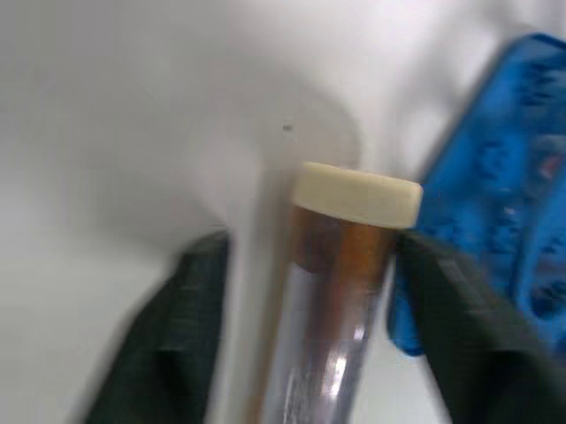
Q1. What's the depth of point (374, 132) in this frame? (in cm) Leave out the unit.
A1. 11.4

Q2. depth of point (362, 240)
(in cm) Leave out the unit.
A2. 9.5

Q3. Give me the range from the camera to point (543, 30). (in cm) Leave out the unit.
A3. 13.7

Q4. Which is at a greater distance from the camera, point (208, 283) or point (266, 259)?
A4. point (266, 259)

Q5. What's the z-distance of point (186, 302) from the camera? (in cm) Leave out the unit.
A5. 7.0

Q6. How far does point (471, 304) lie from the point of view of this shot? (in cm) Leave out the unit.
A6. 6.4

